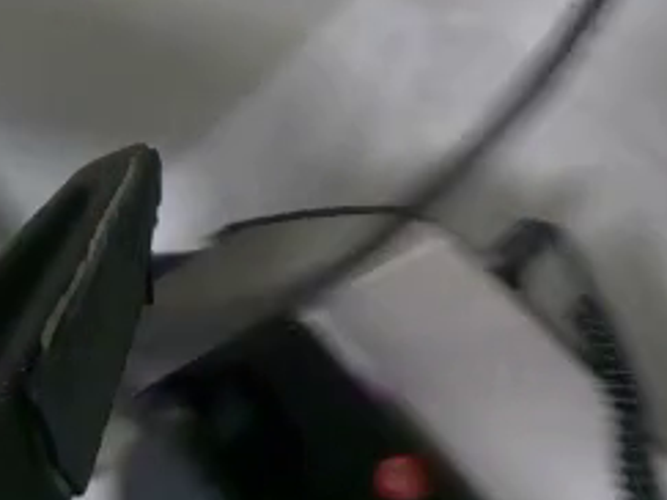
Using depth, how far is the spot at pixel (415, 372) from the spot at pixel (495, 344)?
(1) 6.5 centimeters
(2) 1.4 centimeters
(3) 3.0 centimeters
(4) 13.9 centimeters
1
depth from camera for the spot at pixel (402, 149)
(1) 81.3 centimeters
(2) 41.0 centimeters
(3) 20.7 centimeters
(4) 161.4 centimeters
1
Which is closer: the spot at pixel (177, 72), the spot at pixel (495, 344)?
(1) the spot at pixel (495, 344)
(2) the spot at pixel (177, 72)
1
If you stretched a string from the spot at pixel (660, 421) straight to the spot at pixel (177, 72), how long would it be?
(1) 25.8 centimeters
(2) 50.6 centimeters
2
how much behind the spot at pixel (580, 372) is the spot at pixel (264, 78)
(1) 10.3 centimeters
(2) 6.0 centimeters
(3) 17.8 centimeters
3
